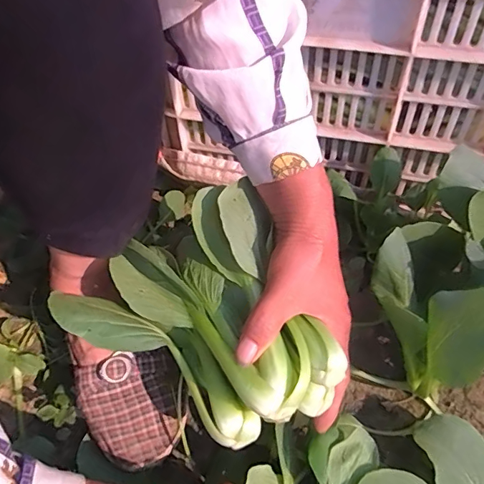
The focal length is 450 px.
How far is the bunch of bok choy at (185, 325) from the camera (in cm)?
31.2
